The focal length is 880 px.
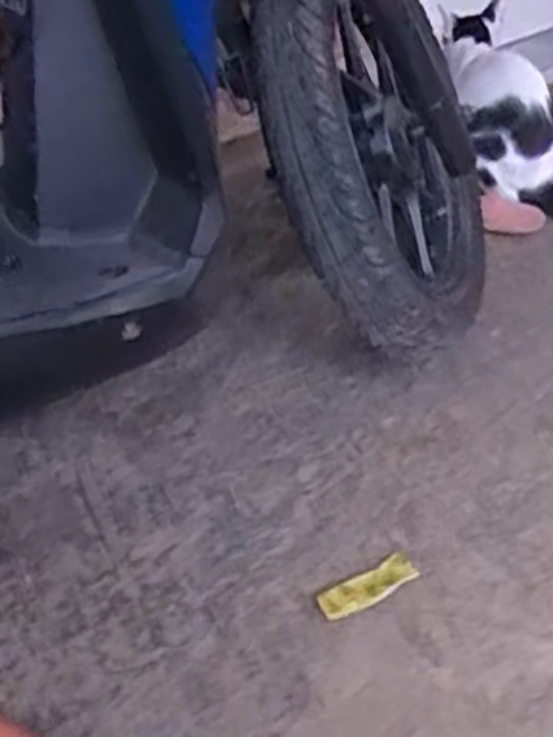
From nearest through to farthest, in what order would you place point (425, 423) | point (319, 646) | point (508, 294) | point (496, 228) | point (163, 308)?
point (163, 308) < point (319, 646) < point (425, 423) < point (508, 294) < point (496, 228)

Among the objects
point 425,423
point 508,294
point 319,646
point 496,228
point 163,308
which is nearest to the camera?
point 163,308

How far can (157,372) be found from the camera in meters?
1.05

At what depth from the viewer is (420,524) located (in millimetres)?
914

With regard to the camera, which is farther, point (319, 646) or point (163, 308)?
point (319, 646)

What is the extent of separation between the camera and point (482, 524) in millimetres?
918

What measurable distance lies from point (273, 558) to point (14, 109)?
3.184 feet

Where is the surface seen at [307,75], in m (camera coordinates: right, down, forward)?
(0.027, -0.258, 0.794)

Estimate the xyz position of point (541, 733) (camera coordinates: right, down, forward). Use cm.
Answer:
(22.9, 31.6, 75.4)

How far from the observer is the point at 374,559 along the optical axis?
86.9 cm

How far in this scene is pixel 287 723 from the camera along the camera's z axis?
74.8cm

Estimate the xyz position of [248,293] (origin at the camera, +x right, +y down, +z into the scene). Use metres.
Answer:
(-0.037, -0.097, 1.158)

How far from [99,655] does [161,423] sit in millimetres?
299

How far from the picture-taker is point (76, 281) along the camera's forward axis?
0.72m

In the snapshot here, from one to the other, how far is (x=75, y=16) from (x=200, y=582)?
1.774ft

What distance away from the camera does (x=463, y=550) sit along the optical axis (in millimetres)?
893

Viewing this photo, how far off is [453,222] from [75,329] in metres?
0.56

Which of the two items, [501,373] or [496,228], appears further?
[496,228]

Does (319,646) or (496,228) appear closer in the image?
(319,646)

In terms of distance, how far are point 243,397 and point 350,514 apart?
0.20m

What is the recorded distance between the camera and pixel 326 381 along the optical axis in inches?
41.29

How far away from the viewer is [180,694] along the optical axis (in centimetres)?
77.3

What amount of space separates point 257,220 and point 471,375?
1.307 ft
